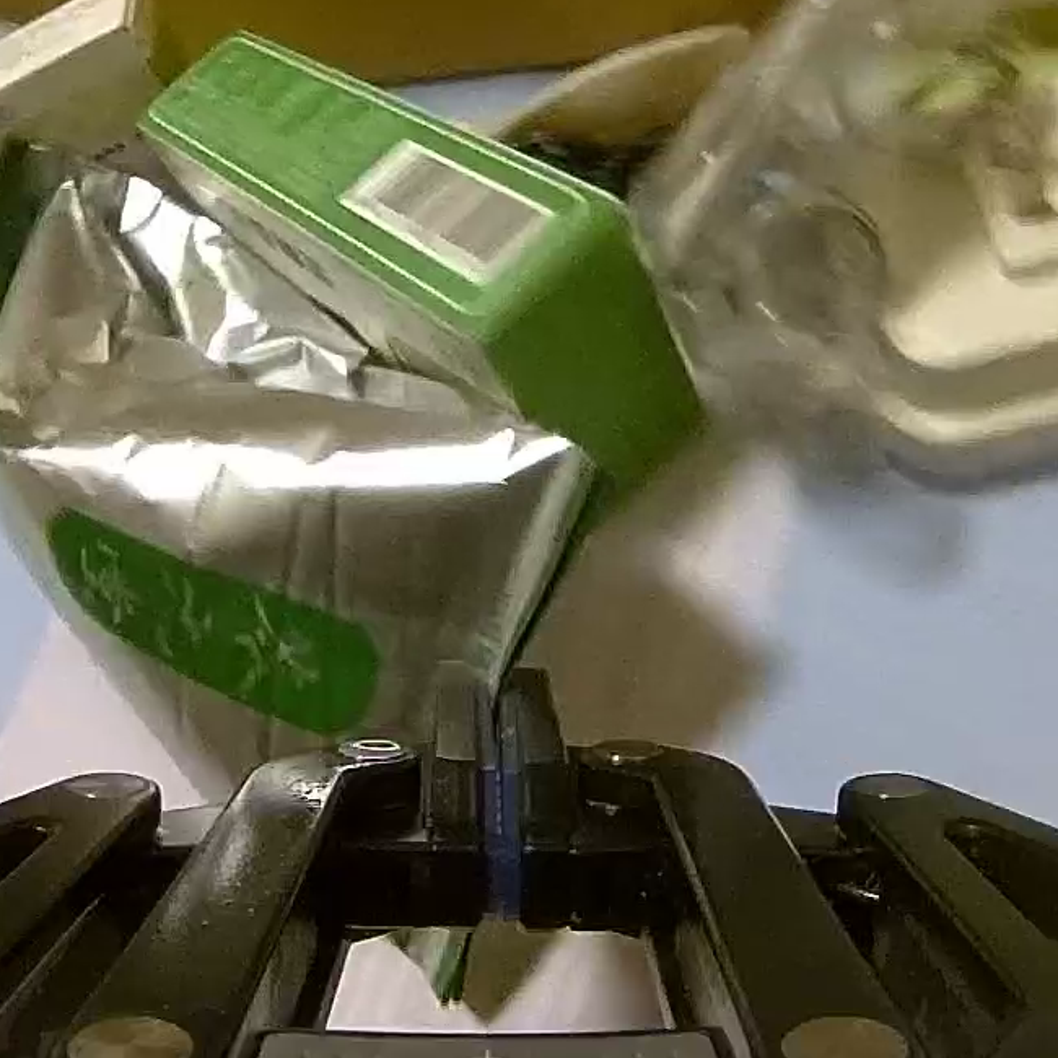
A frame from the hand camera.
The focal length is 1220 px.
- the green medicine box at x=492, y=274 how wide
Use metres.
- 0.04 m
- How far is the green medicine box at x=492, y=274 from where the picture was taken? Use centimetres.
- 17 cm
